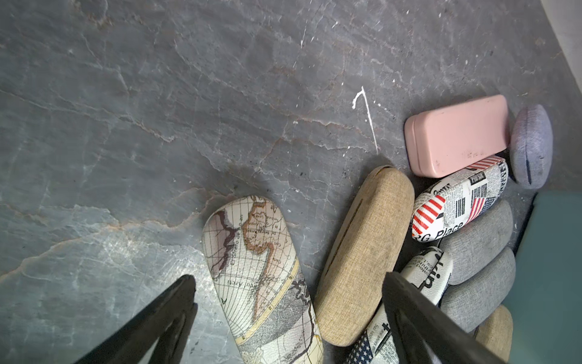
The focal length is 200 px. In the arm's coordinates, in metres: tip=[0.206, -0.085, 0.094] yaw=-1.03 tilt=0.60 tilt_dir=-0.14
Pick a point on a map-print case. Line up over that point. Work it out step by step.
Map-print case: at (261, 267)
Going straight down, the gripper lands at: (260, 250)
Error right in the image ≈ 0.001 m
Error up in the image ≈ -0.012 m
Image right, in the arm's axes = (cos(yaw), sin(yaw)) = (cos(-1.03), sin(-1.03)) = (0.515, -0.857)
Image up, in the arm's axes = (-sin(yaw), cos(yaw)) = (0.857, 0.515)
Move = error right × image right + error up × image up = 0.001 × (0.515, -0.857) + (-0.012) × (0.857, 0.515) = (-0.010, -0.007) m
Goal = tip + move = (0.206, -0.085) + (-0.010, -0.007) = (0.196, -0.092) m
Distance to move = √((-0.010)² + (-0.007)²) = 0.012 m
Lined up already (within 0.02 m)? 0.012 < 0.02, so yes
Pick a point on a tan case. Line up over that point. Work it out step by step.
Tan case: at (362, 252)
Going straight down, the gripper lands at: (260, 250)
Error right in the image ≈ 0.093 m
Error up in the image ≈ -0.016 m
Image right, in the arm's axes = (cos(yaw), sin(yaw)) = (cos(-1.03), sin(-1.03)) = (0.515, -0.857)
Image up, in the arm's axes = (-sin(yaw), cos(yaw)) = (0.857, 0.515)
Move = error right × image right + error up × image up = 0.093 × (0.515, -0.857) + (-0.016) × (0.857, 0.515) = (0.034, -0.088) m
Goal = tip + move = (0.206, -0.085) + (0.034, -0.088) = (0.240, -0.173) m
Distance to move = √(0.034² + (-0.088)²) = 0.094 m
Lined up already (within 0.02 m)? 0.094 ≥ 0.02, so no
